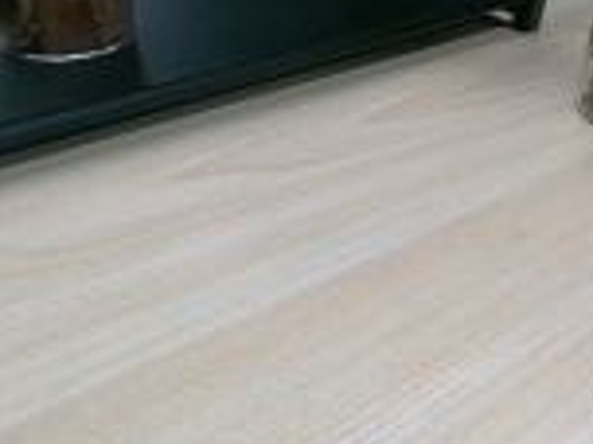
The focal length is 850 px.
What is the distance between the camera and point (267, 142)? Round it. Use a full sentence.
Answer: From the lens, point (267, 142) is about 0.30 m away.
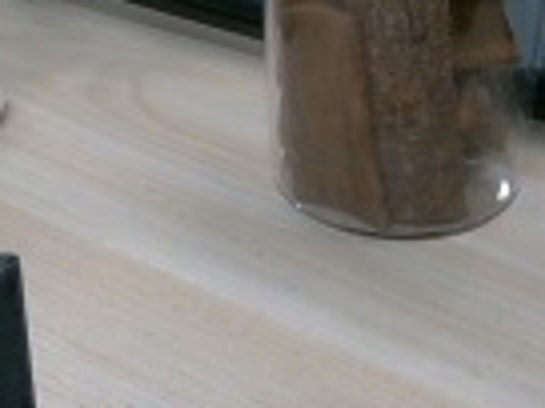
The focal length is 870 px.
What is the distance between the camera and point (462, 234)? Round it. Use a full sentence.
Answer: From the lens, point (462, 234) is about 0.20 m away.
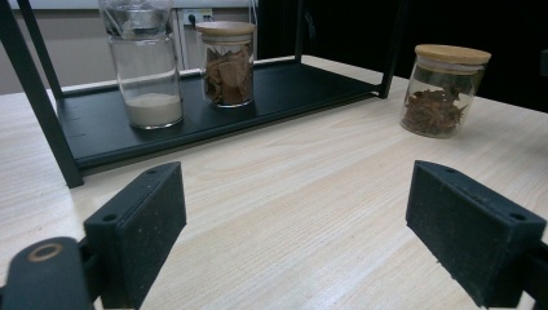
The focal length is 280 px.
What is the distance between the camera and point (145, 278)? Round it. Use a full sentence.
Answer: From the lens, point (145, 278) is about 0.07 m away.
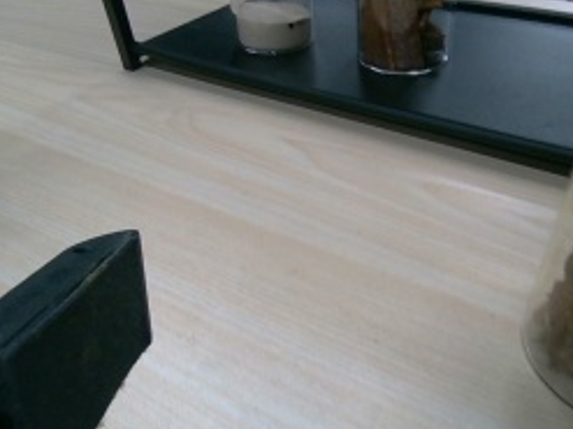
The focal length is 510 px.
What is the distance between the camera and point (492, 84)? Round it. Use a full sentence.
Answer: From the lens, point (492, 84) is about 0.31 m away.
